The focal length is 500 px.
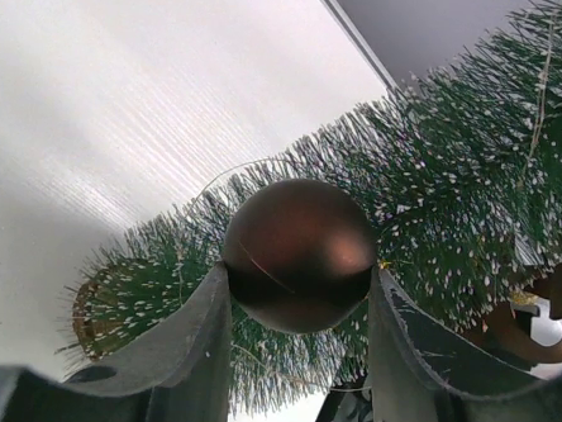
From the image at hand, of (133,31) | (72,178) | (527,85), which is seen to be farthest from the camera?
(133,31)

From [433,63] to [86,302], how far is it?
507 mm

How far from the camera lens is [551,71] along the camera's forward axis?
0.142m

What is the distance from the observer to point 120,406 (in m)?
0.046

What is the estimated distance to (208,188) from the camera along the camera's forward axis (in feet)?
1.440

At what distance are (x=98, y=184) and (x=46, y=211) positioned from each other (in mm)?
42

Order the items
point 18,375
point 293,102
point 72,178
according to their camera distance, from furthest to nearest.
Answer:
point 293,102, point 72,178, point 18,375

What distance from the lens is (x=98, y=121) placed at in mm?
386

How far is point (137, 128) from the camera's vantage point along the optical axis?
0.405 m

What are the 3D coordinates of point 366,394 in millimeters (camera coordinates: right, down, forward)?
(90, 194, 512)

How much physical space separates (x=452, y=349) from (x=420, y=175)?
0.102 metres

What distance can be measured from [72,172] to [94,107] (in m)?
0.055

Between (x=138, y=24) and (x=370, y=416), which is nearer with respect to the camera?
(x=138, y=24)

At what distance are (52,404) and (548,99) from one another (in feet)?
0.500

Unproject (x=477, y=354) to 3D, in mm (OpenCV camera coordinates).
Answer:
(34, 25, 83)

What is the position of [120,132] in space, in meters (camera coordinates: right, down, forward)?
(-0.125, -0.061, 0.395)

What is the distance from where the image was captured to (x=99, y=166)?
0.382 metres

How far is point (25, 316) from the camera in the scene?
0.338m

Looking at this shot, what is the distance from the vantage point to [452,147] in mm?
168

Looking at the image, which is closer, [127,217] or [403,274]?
[403,274]

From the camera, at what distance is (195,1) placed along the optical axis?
17.93 inches

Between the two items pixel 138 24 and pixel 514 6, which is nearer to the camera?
pixel 138 24

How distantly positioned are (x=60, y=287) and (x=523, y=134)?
0.315m
